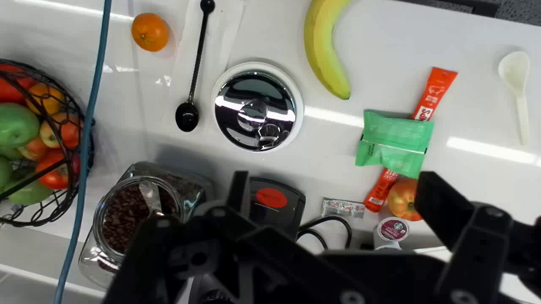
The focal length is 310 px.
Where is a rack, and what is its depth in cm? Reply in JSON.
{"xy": [33, 180], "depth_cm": 43.3}
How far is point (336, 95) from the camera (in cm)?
45.4
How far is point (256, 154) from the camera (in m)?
0.542
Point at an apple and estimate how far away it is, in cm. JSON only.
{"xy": [400, 202], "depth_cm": 47.5}
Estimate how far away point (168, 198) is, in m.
0.475
